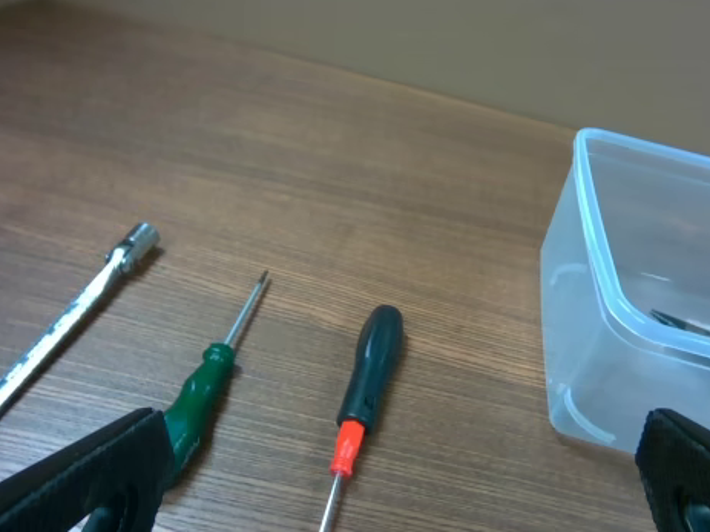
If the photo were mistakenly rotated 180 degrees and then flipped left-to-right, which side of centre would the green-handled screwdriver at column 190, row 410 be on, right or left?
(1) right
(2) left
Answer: (2)
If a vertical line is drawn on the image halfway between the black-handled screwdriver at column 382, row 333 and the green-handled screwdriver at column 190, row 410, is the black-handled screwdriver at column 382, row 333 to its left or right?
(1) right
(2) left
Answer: (1)
